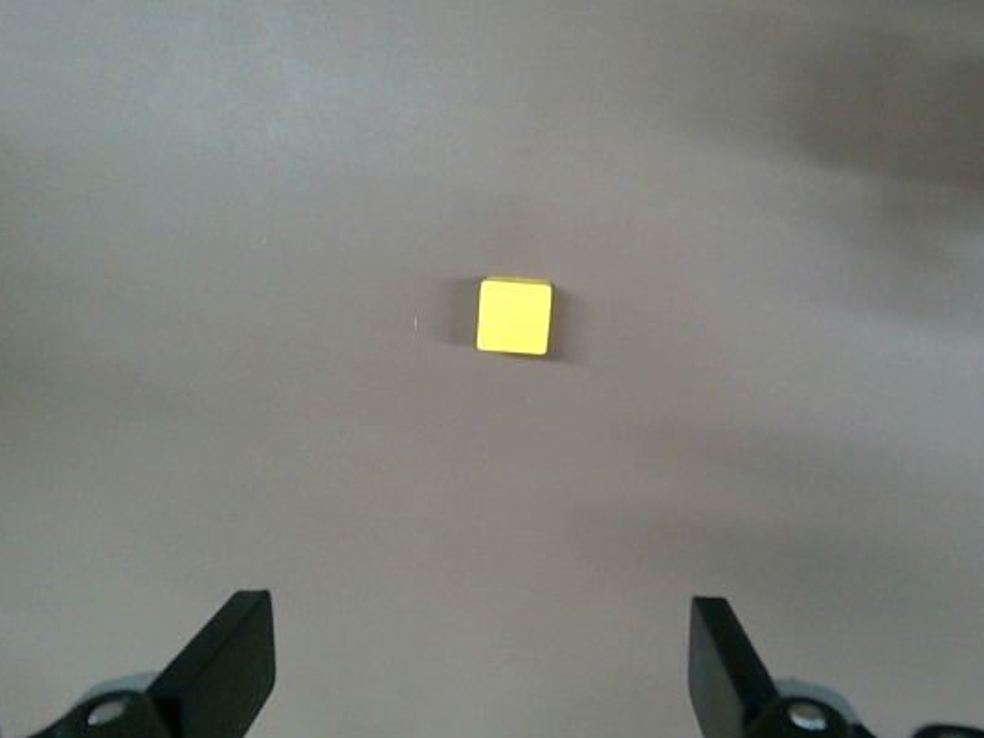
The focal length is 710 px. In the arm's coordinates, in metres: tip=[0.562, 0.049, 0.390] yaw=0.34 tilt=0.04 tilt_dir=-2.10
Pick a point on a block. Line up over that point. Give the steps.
Block: pixel (514, 318)
Spot straight below the gripper: (533, 359)
Gap right in the picture ≈ -0.011 m
Gap up in the picture ≈ 0.037 m
Picture right, in the arm's axes = (cos(yaw), sin(yaw)) = (cos(0.34), sin(0.34)) = (0.943, 0.333)
Picture up, in the arm's axes = (-sin(yaw), cos(yaw)) = (-0.333, 0.943)
Move = gap right * picture right + gap up * picture up = -0.011 * (0.943, 0.333) + 0.037 * (-0.333, 0.943) = (-0.023, 0.031) m
New position = tip + move = (0.562, 0.049) + (-0.023, 0.031) = (0.539, 0.080) m
Distance to move = sqrt((-0.023)^2 + 0.031^2) = 0.039 m
Already lined up (within 0.02 m)? 0.039 >= 0.02, so no
